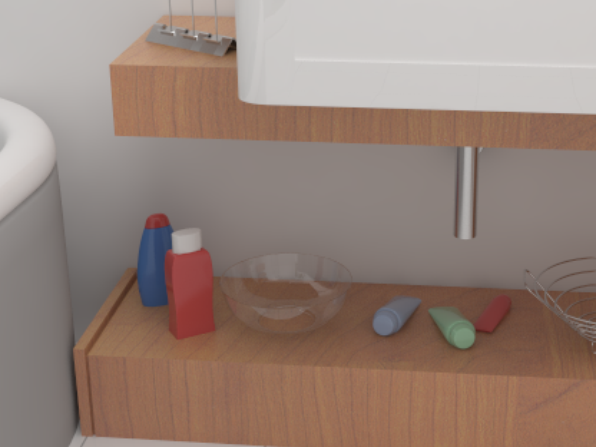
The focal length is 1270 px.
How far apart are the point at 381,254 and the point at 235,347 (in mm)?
390

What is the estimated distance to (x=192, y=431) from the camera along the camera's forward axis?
7.65 ft

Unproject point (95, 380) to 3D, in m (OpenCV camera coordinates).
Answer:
(-0.37, 0.28, 2.32)

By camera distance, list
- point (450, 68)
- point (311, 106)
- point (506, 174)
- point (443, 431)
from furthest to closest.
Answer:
point (506, 174) > point (443, 431) > point (311, 106) > point (450, 68)

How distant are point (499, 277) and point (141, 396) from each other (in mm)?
739

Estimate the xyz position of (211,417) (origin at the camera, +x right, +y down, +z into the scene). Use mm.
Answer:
(-156, 351, 2316)

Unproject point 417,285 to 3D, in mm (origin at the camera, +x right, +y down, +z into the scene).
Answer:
(240, 125, 2539)

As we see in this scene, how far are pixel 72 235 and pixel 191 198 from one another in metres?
0.27

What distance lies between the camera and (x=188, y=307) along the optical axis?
2339 mm

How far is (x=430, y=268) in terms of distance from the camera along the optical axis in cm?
253

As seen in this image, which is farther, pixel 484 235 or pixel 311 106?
pixel 484 235

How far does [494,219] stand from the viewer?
2468 mm

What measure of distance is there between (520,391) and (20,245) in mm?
881

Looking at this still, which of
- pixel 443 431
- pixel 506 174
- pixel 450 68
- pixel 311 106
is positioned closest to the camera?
pixel 450 68

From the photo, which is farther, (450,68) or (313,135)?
(313,135)

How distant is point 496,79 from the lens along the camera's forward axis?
180cm

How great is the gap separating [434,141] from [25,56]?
0.89 metres

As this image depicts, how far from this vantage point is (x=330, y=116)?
2.06 meters

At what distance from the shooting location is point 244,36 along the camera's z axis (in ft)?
6.05

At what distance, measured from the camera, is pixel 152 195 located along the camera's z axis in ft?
8.40

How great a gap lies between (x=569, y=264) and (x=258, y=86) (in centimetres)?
90

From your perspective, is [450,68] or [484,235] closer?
[450,68]

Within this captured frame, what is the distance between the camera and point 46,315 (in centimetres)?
219
